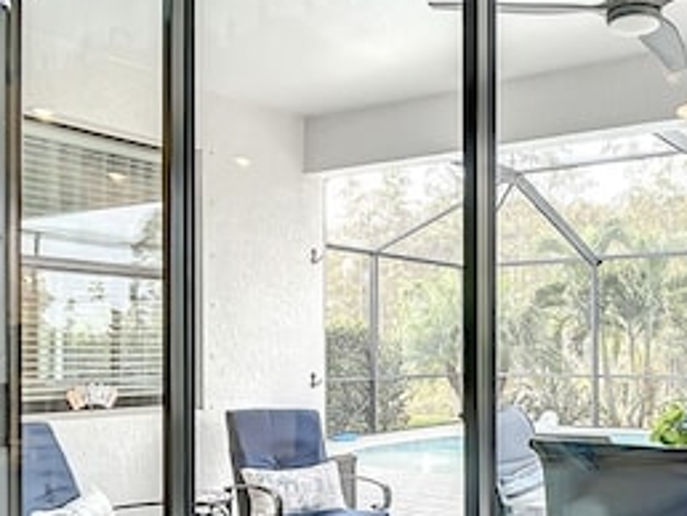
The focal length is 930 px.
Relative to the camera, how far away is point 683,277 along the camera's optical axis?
1771 mm

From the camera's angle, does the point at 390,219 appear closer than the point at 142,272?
Yes

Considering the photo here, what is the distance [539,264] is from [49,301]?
5.46 ft

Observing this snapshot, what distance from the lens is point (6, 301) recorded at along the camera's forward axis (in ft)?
10.1

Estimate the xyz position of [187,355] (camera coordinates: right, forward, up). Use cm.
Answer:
(-41, 257, -27)

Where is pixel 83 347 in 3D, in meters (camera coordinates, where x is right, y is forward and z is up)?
(-0.76, 2.87, -0.27)

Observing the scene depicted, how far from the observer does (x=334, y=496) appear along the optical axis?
2.41 meters

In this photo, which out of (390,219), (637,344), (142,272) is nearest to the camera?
(637,344)

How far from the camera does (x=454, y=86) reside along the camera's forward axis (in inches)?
83.1

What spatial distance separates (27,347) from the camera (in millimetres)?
3012

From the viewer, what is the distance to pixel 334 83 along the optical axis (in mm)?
2453

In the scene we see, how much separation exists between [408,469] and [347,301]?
444 millimetres

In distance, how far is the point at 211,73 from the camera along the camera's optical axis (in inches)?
104

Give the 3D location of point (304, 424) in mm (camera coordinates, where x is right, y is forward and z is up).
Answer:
(-96, 2452, -439)

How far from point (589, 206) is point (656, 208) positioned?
0.15 m

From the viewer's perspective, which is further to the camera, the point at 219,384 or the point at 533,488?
the point at 219,384

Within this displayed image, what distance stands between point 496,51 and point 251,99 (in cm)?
84

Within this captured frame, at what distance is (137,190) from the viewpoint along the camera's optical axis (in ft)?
9.00

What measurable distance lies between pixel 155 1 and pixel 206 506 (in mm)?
1395

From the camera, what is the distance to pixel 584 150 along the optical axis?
1962mm

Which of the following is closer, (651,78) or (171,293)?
(651,78)

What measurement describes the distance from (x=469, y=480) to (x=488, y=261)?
1.55ft

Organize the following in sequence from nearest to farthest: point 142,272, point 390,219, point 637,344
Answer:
point 637,344 < point 390,219 < point 142,272
